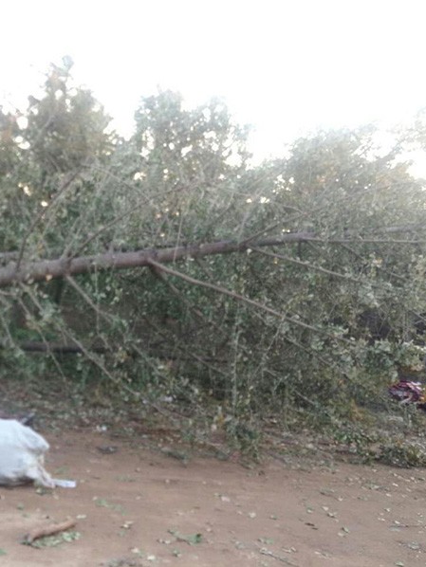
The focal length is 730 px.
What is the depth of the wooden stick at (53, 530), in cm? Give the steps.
Endpoints: (22, 541), (76, 521)
Actual size ≈ 34.0 cm
Size in pixels = √((76 − 22)² + (541 − 521)²) = 58 px
Distance from the camera = focal length × actual size / size in pixels = 730 × 34.0 / 58 = 427.9 cm
